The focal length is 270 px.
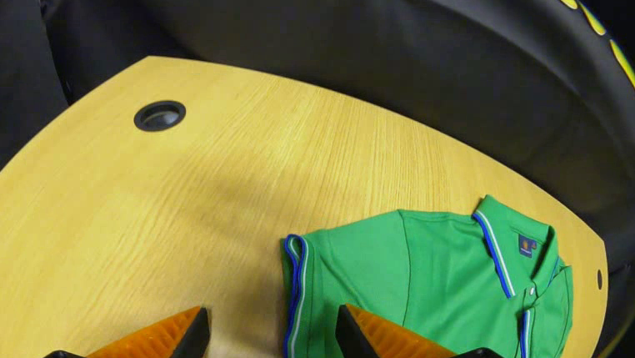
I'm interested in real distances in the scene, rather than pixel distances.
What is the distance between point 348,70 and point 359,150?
11.9cm

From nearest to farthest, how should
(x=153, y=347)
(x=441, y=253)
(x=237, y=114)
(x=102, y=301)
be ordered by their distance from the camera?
(x=153, y=347) < (x=102, y=301) < (x=441, y=253) < (x=237, y=114)

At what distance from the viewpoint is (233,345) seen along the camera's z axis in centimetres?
11.9

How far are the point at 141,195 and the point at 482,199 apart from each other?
13.05 inches

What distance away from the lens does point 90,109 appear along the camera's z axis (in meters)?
0.214

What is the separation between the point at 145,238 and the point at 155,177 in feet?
0.193

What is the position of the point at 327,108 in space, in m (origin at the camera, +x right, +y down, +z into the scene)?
(0.013, -0.090, 0.288)

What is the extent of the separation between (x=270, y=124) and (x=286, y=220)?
11.5cm

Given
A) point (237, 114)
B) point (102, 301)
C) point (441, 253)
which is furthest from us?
point (237, 114)

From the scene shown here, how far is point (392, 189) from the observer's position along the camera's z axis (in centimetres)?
23.0

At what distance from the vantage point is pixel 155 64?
292 mm

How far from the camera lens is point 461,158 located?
0.970ft

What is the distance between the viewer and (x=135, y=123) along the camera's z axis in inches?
8.32

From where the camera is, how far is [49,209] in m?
0.131

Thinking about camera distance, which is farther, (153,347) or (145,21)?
(145,21)

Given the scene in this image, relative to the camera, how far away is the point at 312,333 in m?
0.132

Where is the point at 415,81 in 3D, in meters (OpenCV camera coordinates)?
(0.116, -0.129, 0.276)

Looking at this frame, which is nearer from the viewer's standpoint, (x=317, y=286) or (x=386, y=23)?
(x=317, y=286)

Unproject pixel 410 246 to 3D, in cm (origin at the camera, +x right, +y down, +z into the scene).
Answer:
(7.3, 5.7, 19.1)

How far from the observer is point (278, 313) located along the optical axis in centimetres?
13.9

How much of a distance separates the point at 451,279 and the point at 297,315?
128 millimetres

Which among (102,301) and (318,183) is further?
(318,183)

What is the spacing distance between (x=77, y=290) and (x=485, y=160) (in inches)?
17.71
